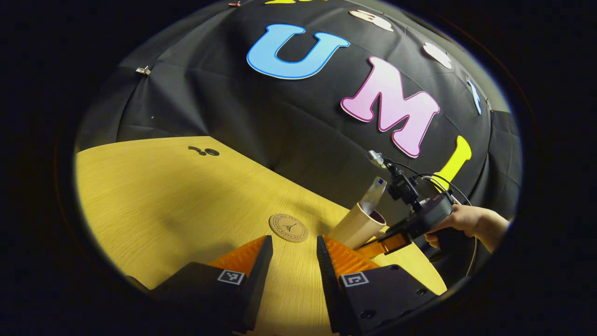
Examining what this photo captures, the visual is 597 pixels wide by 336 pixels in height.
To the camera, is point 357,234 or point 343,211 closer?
point 357,234

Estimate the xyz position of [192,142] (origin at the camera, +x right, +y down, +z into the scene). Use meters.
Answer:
(-0.366, -0.113, 0.413)

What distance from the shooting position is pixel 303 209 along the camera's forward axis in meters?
0.384

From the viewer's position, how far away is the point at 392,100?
0.376 metres

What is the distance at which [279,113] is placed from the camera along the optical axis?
464mm

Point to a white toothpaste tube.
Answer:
[373,193]

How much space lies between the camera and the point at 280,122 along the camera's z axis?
48.2 centimetres

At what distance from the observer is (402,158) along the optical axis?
0.454 meters

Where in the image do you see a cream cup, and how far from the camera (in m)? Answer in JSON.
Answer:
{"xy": [355, 227], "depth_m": 0.244}

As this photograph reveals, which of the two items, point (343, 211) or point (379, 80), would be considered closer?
point (379, 80)

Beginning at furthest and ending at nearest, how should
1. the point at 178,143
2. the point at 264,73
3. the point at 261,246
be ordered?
the point at 264,73 → the point at 178,143 → the point at 261,246

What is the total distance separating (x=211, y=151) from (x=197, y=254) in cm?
40.4

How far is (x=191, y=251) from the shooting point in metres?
0.117

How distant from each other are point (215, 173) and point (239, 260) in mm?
296

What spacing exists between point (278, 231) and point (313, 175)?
344 millimetres

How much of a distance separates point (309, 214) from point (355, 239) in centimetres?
15.3

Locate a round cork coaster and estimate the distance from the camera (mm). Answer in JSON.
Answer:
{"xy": [288, 227], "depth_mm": 268}

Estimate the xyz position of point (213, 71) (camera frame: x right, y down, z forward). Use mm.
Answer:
(-344, -458, 402)

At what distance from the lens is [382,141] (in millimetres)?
442

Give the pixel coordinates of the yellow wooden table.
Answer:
[163,196]

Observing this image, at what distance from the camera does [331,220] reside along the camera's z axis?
400 millimetres
